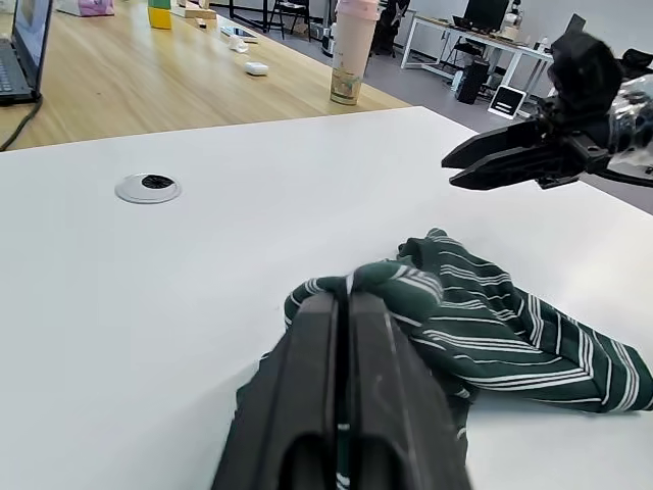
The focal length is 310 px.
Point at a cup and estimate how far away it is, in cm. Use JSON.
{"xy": [351, 50], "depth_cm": 62.0}
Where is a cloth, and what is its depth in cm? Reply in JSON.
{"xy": [480, 328], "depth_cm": 25.1}
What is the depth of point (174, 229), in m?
0.29
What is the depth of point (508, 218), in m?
0.43
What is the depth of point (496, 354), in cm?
23.4
